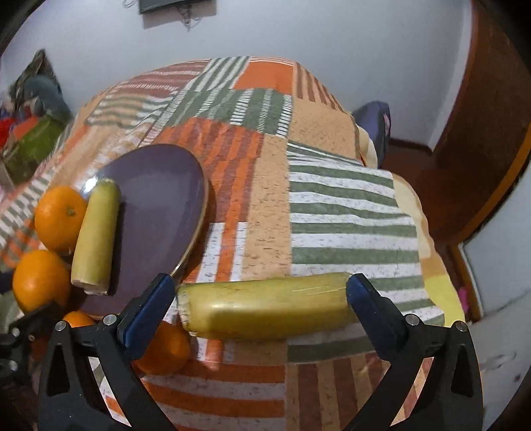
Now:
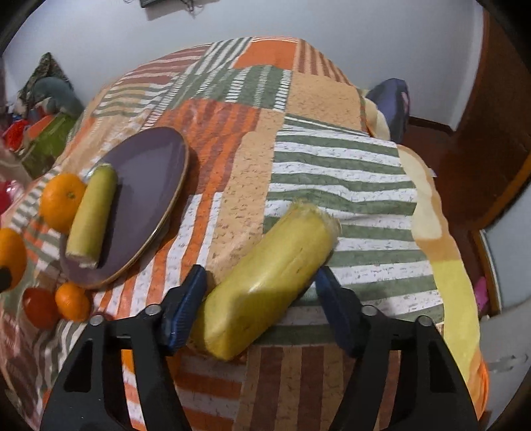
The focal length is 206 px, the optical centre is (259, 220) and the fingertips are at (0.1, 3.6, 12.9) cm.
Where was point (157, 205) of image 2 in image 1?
[178, 230]
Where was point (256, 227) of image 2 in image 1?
[285, 258]
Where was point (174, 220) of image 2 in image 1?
[195, 249]
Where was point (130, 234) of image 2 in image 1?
[145, 261]
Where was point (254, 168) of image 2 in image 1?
[272, 197]
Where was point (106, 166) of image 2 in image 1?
[110, 182]
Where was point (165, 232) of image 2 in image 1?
[188, 260]
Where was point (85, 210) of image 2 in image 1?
[90, 231]
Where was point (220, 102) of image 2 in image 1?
[225, 124]
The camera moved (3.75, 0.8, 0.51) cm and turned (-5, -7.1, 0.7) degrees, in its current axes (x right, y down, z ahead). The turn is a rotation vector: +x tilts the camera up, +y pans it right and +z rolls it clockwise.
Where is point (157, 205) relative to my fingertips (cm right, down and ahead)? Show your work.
Same point in image 1: (178, 230)
Lens distortion: too large to triangulate
Depth ≈ 14.8 cm
Right of the camera ≈ -8.1 cm
Down from the camera ≈ -1.2 cm
Offset = (right, down, depth) − fingertips = (-8.1, -1.2, 14.8) − (0.1, 3.6, 12.9) = (-8.2, -4.8, 1.9) cm
Is that point where the fingertips would close? no
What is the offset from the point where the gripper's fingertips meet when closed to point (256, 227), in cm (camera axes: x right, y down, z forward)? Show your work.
Same point in image 1: (285, 258)
Lens distortion: small
With the camera's turn undone = (285, 258) rotated by (5, 7.1, -0.7) degrees = (311, 240)
Disparity in x = 311 − 256 = 55 px
Pixels from centre = 311 − 259 = 52 px
Depth = (focal length × move right − pixels from centre × move ahead) / disparity = (206 × 3.75 − 52 × 0.51) / 55 = (772.5 − 26.52) / 55 = 745.98 / 55 = 13.6 cm
Right of the camera = (x − centre x) × depth / focal length = (256 − 259) × 13.6 / 206 = -0.2 cm
Down from the camera = (y − centre y) × depth / focal length = (227 − 220) × 13.6 / 206 = 0.5 cm
Offset = (right, down, depth) − fingertips = (-0.2, 0.5, 13.6) − (0.1, 3.6, 12.9) = (-0.3, -3.1, 0.7) cm
Is that point where the fingertips would close? no
